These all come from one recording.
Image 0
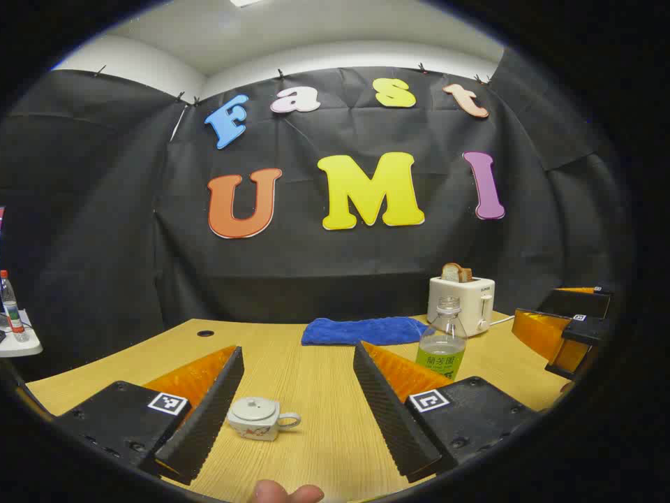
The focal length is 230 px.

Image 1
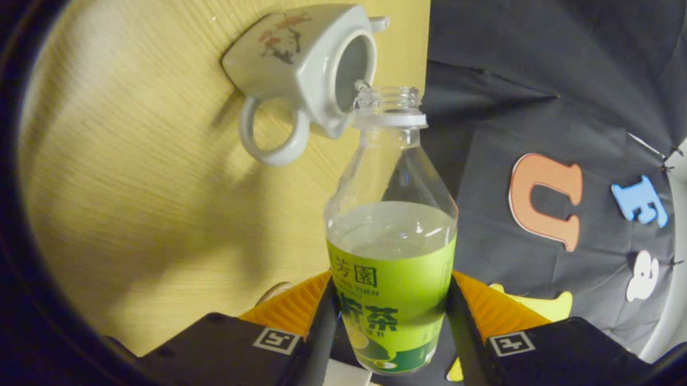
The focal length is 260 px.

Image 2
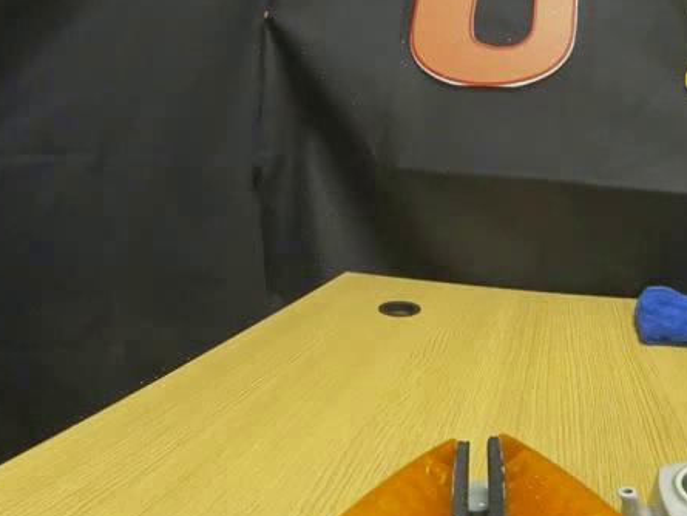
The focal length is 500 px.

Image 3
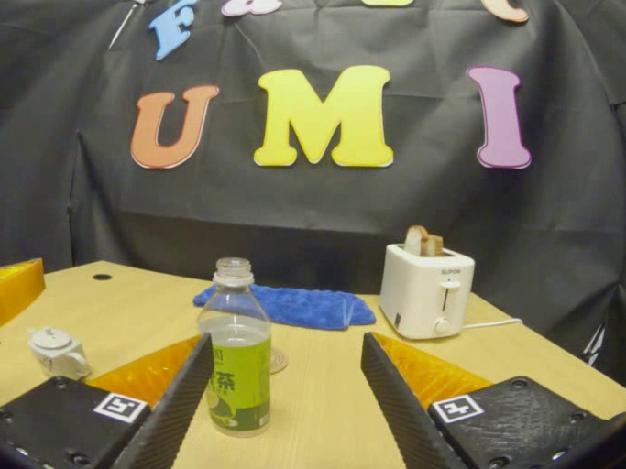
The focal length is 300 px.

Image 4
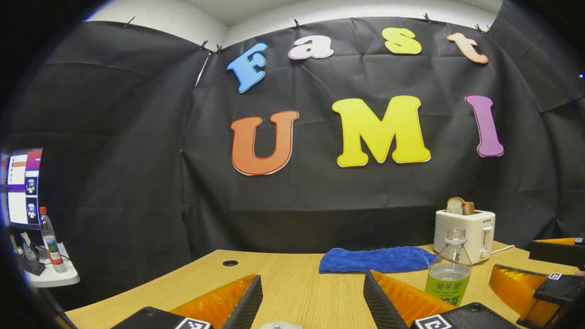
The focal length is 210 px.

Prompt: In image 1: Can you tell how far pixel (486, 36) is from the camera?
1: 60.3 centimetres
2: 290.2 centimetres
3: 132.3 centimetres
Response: 1

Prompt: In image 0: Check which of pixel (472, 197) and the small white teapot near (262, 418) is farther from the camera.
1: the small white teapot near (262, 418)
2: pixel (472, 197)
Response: 2

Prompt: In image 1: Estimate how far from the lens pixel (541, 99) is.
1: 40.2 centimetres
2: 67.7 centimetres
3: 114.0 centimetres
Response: 2

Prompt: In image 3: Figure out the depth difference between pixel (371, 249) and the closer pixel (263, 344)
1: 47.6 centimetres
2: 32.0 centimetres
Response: 1

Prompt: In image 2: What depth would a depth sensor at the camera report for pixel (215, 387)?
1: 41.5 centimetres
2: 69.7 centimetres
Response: 1

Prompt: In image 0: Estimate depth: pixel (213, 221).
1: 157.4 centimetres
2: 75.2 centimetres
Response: 2

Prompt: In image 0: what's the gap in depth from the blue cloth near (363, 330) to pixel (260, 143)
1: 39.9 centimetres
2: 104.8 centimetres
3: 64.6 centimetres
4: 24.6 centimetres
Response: 4

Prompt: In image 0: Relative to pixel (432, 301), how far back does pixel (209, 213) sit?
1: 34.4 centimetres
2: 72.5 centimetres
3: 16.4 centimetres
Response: 3

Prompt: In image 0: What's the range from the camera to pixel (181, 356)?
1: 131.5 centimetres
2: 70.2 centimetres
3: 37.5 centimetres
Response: 3

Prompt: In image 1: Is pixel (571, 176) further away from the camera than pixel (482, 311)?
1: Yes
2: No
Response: 1

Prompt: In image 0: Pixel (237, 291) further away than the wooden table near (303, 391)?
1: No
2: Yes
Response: 2

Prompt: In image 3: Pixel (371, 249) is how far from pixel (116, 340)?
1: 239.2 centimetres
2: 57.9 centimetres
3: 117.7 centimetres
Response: 2

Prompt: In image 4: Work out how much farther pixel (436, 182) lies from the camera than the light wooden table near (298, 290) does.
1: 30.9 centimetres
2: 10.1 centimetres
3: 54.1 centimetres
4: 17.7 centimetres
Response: 4

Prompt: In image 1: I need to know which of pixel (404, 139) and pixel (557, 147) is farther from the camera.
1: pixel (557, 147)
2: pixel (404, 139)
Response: 1

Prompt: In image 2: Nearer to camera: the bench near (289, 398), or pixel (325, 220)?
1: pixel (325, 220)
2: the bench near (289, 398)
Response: 2

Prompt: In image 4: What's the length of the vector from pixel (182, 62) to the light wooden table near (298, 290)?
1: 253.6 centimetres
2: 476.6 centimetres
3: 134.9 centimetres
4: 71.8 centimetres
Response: 3

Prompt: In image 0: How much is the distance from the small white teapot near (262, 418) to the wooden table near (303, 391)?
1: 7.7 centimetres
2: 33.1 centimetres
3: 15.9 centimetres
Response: 3

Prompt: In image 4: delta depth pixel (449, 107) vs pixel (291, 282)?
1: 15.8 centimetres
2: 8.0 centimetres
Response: 1

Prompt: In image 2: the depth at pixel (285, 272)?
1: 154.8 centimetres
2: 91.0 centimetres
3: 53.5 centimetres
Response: 2

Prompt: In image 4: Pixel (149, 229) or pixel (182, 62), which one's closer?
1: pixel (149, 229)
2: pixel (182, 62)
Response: 1

